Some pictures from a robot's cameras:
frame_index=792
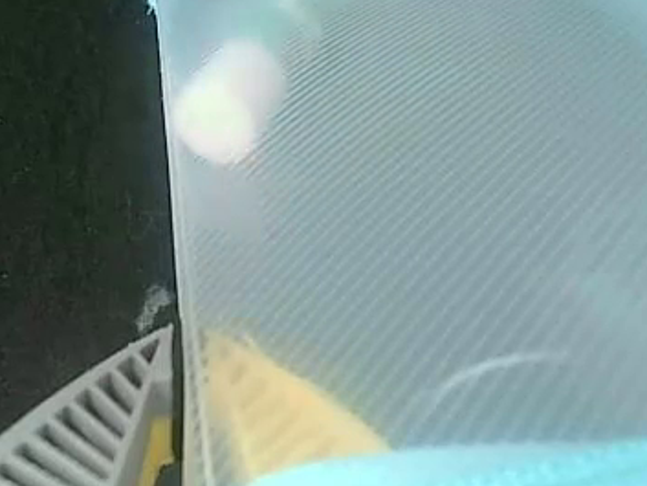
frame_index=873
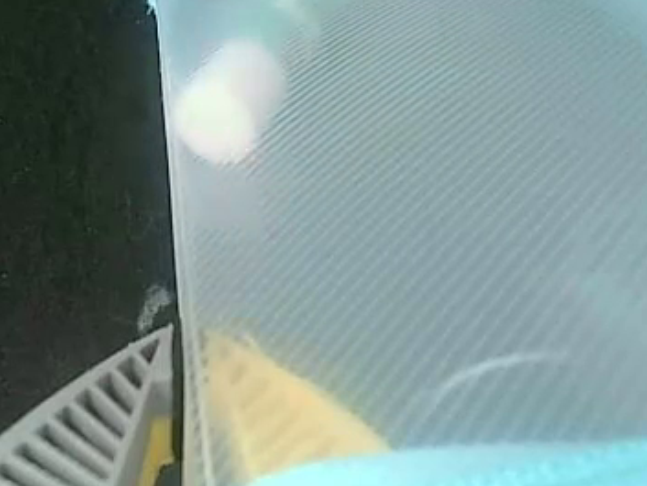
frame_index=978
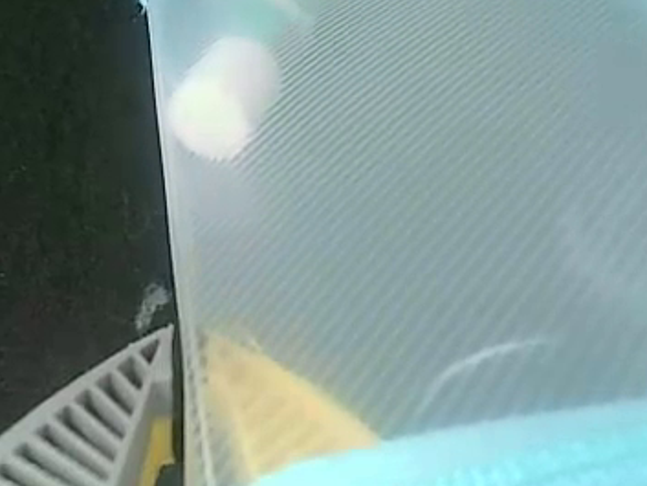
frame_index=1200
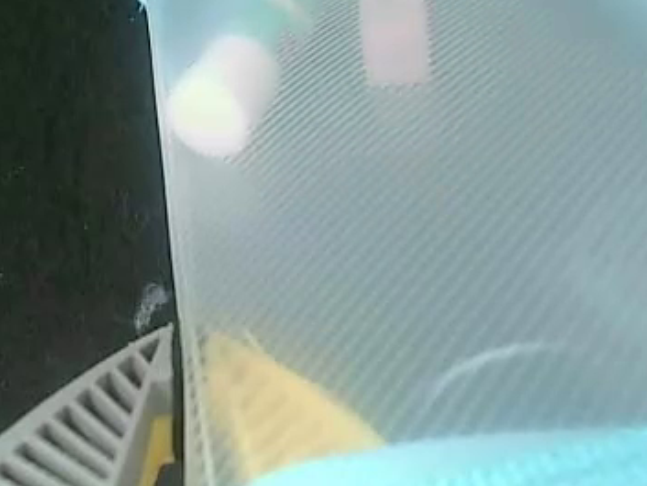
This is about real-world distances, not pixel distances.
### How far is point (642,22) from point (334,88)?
9.1cm

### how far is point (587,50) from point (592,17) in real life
1.2cm

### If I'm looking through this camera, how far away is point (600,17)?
25.6cm

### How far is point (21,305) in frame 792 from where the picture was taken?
25.5cm

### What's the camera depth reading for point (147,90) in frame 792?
24.9cm

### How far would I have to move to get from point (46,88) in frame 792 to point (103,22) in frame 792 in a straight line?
2.6cm

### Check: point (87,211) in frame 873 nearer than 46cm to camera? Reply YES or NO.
YES

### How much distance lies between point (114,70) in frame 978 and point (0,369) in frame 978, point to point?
10.0cm

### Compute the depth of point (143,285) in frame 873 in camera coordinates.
25.8cm

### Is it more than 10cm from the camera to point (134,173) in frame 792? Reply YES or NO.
YES

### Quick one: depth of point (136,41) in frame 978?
24.7cm

